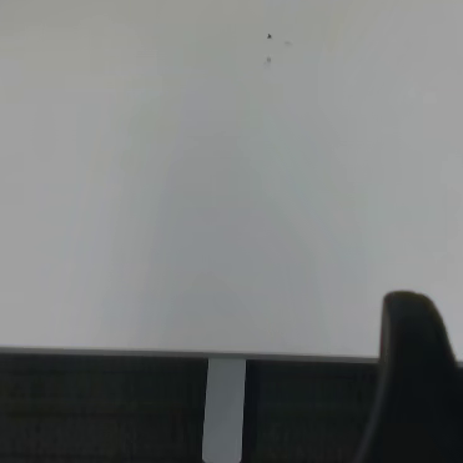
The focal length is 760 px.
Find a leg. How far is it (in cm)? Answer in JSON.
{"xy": [222, 428], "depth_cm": 130.0}
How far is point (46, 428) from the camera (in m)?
1.34
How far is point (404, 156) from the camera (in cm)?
52.7
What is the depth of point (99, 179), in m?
0.53
